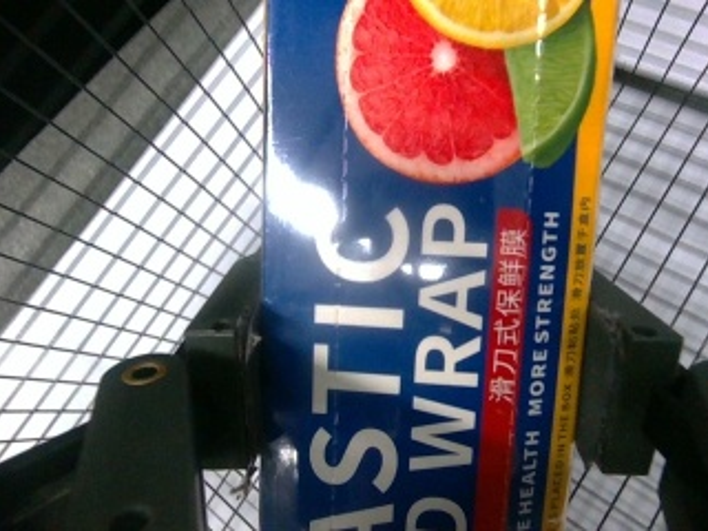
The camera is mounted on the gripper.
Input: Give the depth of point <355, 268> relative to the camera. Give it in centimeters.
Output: 6.7
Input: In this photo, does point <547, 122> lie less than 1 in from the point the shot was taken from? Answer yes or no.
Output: No.
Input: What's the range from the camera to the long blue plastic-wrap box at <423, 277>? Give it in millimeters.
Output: 66
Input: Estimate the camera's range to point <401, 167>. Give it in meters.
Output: 0.064
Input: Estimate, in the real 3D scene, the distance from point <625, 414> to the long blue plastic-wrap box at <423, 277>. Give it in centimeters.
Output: 3.4
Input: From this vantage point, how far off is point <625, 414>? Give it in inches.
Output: 2.6
